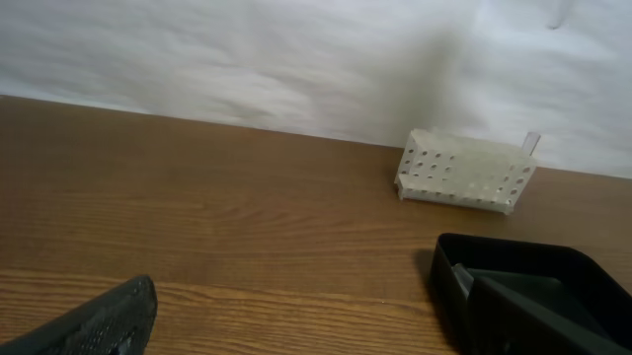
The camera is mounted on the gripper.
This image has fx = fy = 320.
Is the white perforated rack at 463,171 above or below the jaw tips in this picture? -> The white perforated rack at 463,171 appears above the jaw tips in the picture.
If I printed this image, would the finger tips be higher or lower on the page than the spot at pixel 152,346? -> The finger tips are higher in the image.
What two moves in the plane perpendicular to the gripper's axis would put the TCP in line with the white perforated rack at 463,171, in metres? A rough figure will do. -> The in-plane displacement from the gripper axis to the white perforated rack at 463,171 amounts to 0.22 metres to the right and 0.12 metres down.
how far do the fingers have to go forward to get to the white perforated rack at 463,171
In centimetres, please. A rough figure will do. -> Still 36 centimetres.
